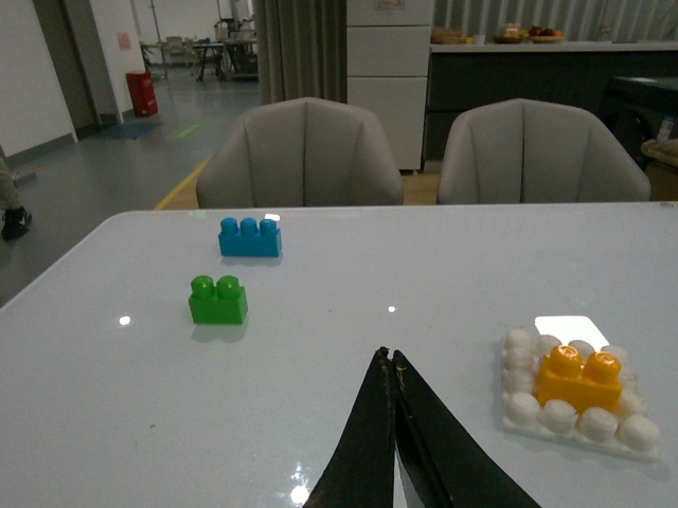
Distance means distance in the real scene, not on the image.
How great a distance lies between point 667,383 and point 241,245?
0.58 m

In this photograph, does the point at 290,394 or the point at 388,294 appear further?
the point at 388,294

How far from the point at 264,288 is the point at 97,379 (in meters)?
0.24

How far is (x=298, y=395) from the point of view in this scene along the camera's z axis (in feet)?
1.42

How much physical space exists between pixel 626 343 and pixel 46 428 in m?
0.63

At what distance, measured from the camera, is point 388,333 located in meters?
0.52

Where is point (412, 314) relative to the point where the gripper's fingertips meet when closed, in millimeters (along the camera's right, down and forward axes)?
(88, 50, 452)

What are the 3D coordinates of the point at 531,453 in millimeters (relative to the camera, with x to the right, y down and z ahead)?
(168, 169, 366)

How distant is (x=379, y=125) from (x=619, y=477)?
0.87m

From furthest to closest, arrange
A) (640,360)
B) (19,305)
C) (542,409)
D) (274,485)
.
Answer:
(19,305), (640,360), (542,409), (274,485)

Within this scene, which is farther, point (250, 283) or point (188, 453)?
point (250, 283)

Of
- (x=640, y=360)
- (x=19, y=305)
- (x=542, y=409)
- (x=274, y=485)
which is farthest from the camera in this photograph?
(x=19, y=305)

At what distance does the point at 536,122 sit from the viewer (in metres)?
1.01

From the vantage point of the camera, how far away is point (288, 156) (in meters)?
1.04

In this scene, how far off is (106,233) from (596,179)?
3.513 ft

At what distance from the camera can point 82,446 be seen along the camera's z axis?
38.7 centimetres

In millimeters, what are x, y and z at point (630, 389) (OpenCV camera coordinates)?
(276, 123, 396)

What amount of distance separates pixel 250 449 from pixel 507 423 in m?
0.24

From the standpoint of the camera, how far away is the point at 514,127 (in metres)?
1.01

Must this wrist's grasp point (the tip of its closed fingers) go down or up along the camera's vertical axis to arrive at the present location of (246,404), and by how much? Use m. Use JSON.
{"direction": "down", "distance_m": 0.124}

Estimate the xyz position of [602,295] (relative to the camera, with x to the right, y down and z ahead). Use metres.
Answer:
(0.365, 0.049, 0.580)

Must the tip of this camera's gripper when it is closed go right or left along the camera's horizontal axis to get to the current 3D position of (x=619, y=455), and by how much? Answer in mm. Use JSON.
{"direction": "right", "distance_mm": 233}

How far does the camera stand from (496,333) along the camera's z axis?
1.688 feet

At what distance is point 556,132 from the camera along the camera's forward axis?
1.00 meters

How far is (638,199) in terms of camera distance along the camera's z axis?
93.9 centimetres

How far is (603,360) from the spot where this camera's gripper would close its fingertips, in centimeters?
36.2
